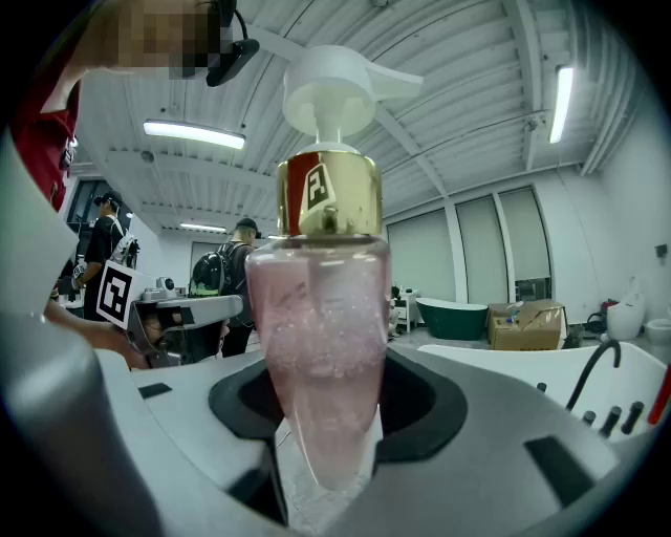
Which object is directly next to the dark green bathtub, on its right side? A brown box
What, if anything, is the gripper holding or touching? The gripper appears to be holding a clear pump bottle containing pink liquid.
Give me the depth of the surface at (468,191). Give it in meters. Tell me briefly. Roughly 2.61 m.
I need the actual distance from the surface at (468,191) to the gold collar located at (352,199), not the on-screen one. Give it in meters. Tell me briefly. Close to 4.07 m.
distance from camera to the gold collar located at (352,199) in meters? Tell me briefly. Somewhere near 0.07 m.
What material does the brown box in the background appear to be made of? Cardboard
